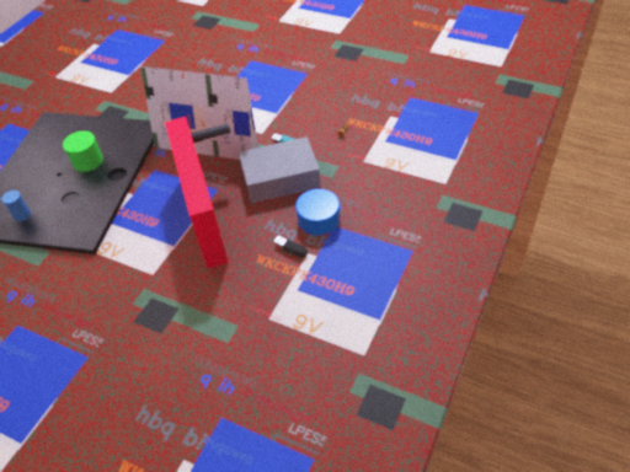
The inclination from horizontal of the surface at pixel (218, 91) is 77°.
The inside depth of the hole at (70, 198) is 0.3 centimeters.
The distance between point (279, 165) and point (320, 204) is 7.6 centimeters.
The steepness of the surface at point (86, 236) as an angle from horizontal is 0°.
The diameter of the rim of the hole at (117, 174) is 2.4 centimeters.
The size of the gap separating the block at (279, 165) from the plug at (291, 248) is 6.5 centimeters.
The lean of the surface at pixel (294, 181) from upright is 1°.
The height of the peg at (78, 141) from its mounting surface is 3.2 centimeters.
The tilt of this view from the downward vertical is 40°.
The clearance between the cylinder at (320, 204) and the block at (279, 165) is 2.5 centimeters.
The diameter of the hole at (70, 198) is 2.1 centimeters.
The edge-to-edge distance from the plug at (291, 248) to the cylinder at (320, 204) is 2.1 centimeters.
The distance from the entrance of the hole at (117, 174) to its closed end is 0.7 centimeters.
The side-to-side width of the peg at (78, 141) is 3.7 centimeters.
